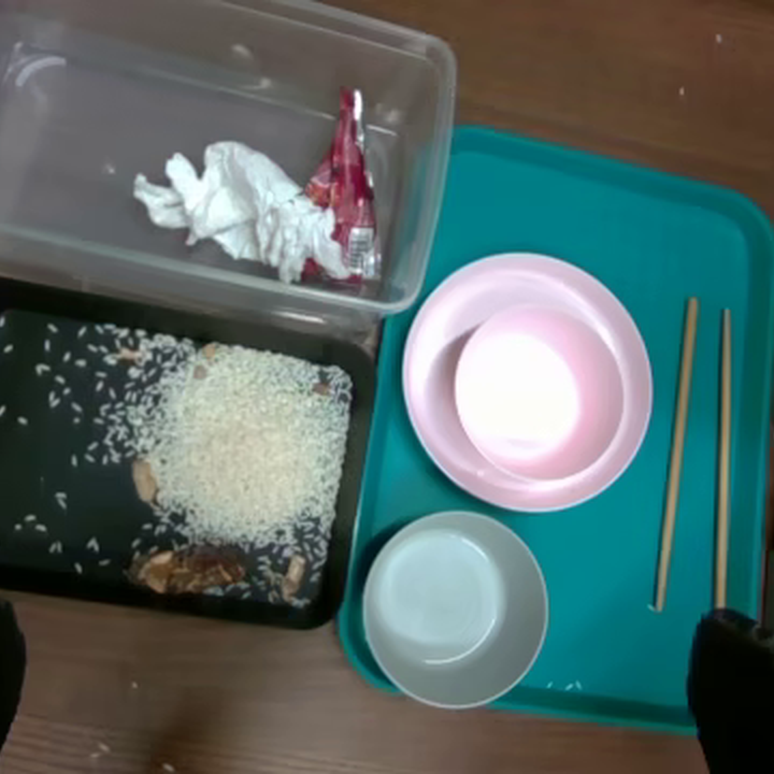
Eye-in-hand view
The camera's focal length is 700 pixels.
- the black tray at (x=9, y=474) lateral position vs fingertips: Left by 23 cm.
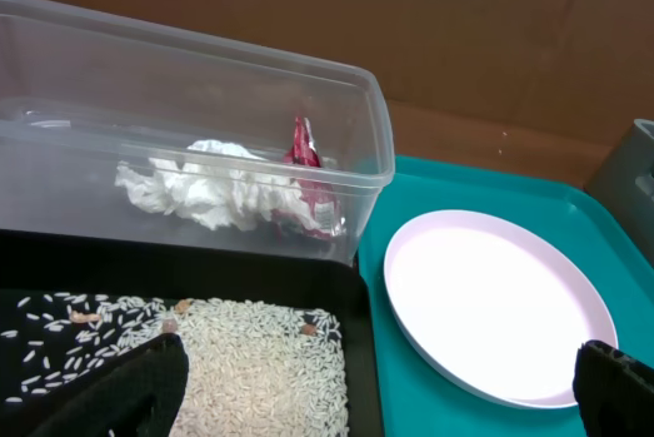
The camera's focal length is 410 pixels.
- the black tray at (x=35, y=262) lateral position vs fingertips: Left by 20 cm.
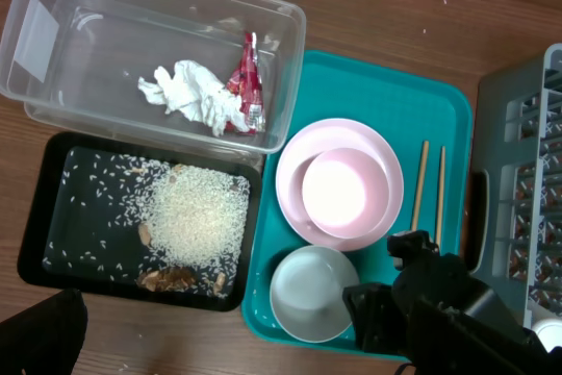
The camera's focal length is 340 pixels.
- the black tray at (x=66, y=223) lateral position vs fingertips: Left by 24 cm.
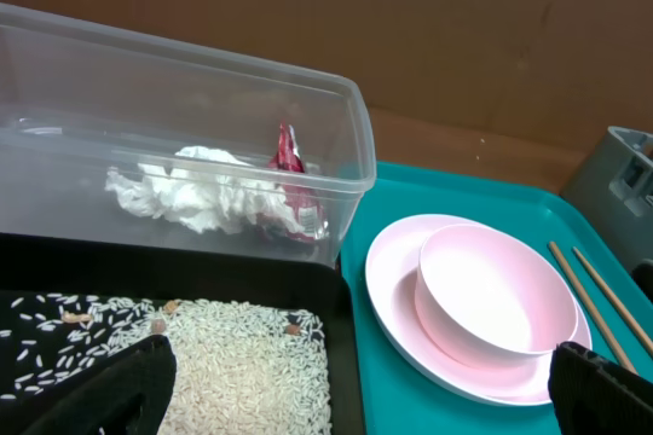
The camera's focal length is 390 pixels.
- the black tray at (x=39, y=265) lateral position vs fingertips: Left by 20 cm.
